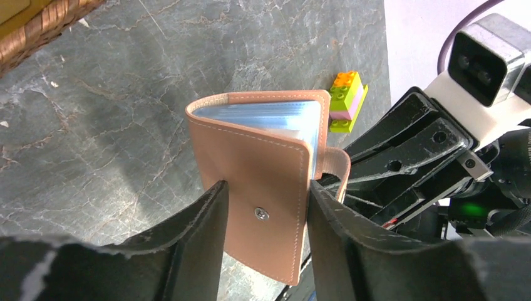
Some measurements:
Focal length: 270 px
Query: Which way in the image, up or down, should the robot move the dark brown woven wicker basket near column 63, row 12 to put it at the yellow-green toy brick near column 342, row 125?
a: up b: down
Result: b
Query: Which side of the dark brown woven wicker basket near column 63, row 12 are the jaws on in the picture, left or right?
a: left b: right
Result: b
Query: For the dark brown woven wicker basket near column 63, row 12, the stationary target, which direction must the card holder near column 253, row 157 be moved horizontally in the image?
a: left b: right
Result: a
